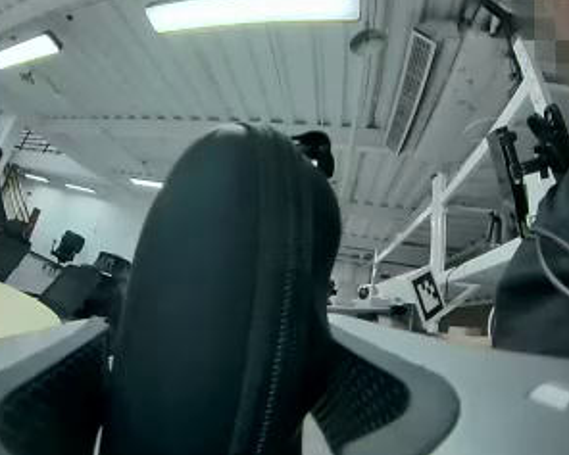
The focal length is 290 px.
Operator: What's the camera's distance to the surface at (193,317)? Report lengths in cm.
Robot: Around 8 cm
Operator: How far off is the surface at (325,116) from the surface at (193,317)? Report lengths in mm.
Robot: Around 2929 mm
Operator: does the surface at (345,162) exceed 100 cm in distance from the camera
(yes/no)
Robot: Yes
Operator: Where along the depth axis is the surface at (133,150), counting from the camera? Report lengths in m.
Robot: Around 4.26 m
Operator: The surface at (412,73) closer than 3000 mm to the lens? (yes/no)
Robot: Yes
